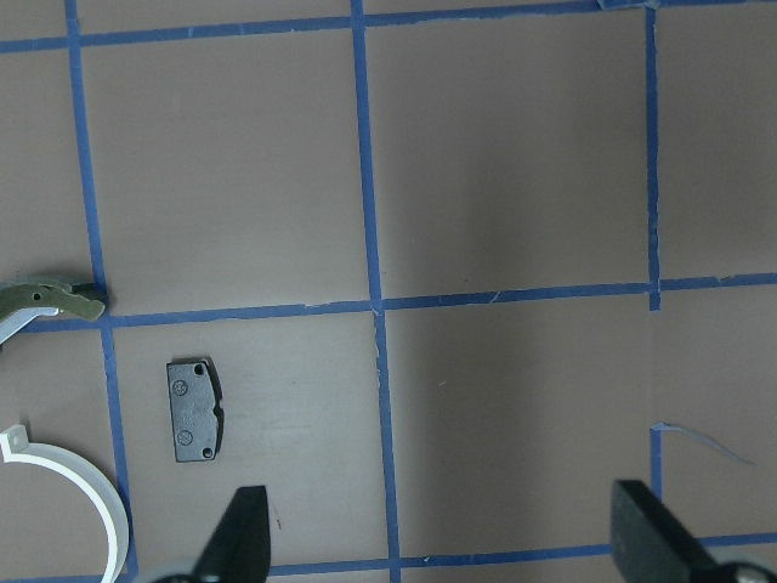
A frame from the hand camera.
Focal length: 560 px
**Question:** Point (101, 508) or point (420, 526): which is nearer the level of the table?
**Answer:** point (420, 526)

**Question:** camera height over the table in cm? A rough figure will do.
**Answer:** about 49 cm

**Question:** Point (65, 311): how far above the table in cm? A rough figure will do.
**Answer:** about 2 cm

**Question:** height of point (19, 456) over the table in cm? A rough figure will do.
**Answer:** about 2 cm

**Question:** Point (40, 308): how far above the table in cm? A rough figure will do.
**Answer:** about 2 cm

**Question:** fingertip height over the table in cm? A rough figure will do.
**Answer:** about 34 cm

